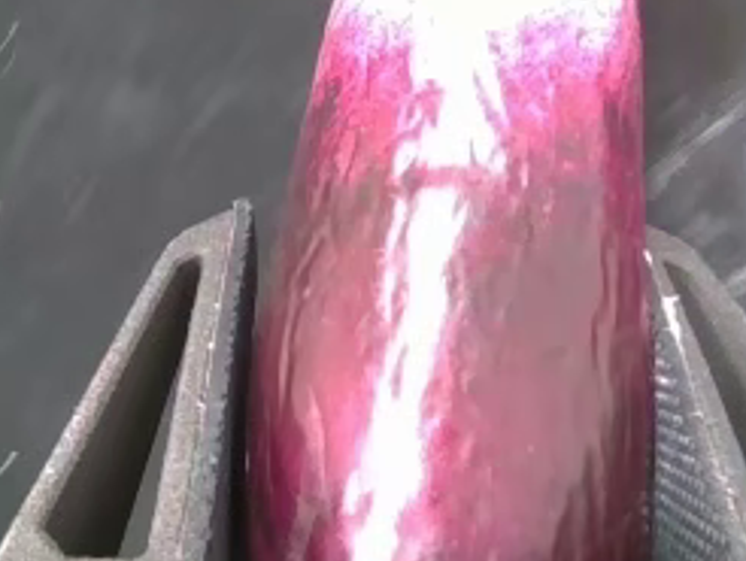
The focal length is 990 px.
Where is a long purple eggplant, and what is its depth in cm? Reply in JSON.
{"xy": [453, 341], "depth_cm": 9.4}
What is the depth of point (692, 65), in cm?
15.2
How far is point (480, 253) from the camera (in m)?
0.097
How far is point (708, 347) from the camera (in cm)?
10.4
